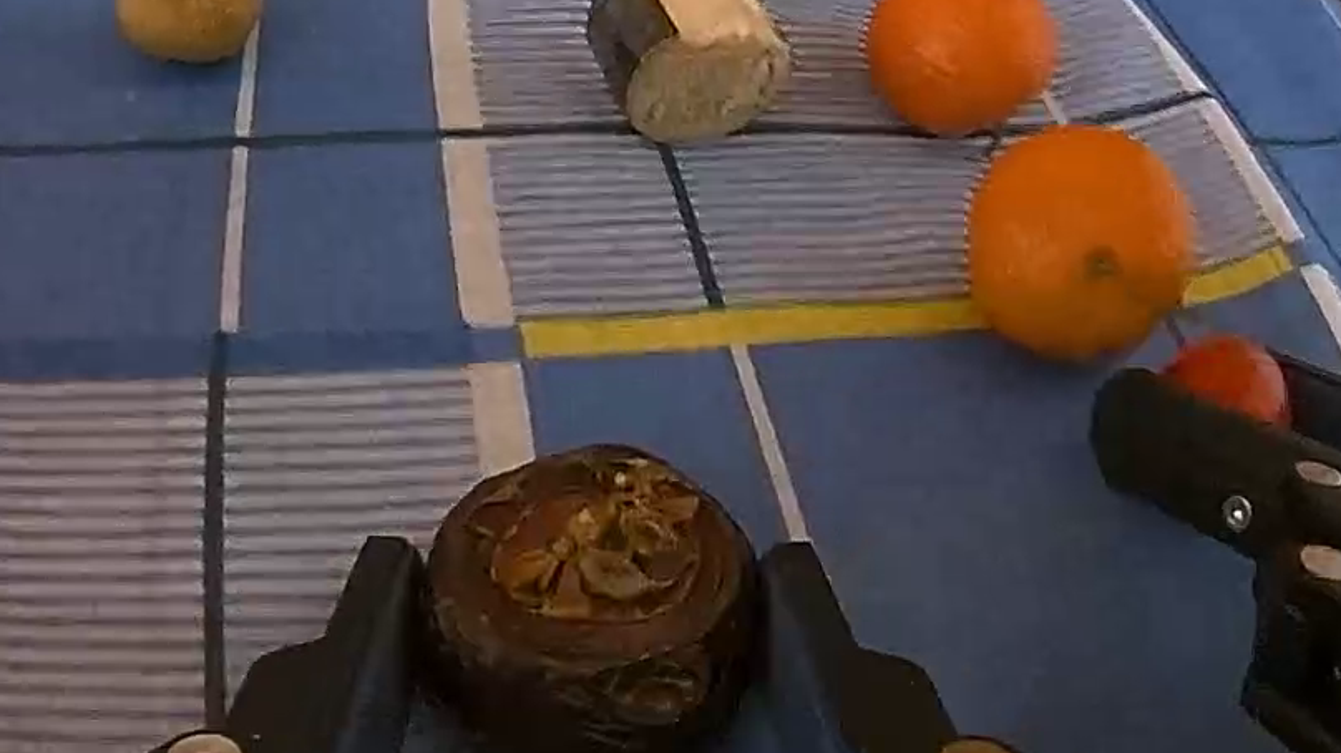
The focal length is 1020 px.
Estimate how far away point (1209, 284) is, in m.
0.180
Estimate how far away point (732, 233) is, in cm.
17.4
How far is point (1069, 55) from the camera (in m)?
0.218
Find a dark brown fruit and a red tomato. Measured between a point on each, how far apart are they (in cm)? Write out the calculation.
Dark brown fruit: at (588, 612), depth ~ 10.4 cm
Red tomato: at (1223, 367), depth ~ 14.3 cm
Difference in the image plane ~ 10.7 cm
Depth difference = 14.3 - 10.4 = 3.9 cm
Total distance = sqrt(difference in the image plane**2 + depth difference**2) = sqrt(10.7**2 + 3.9**2) = 11.4 cm
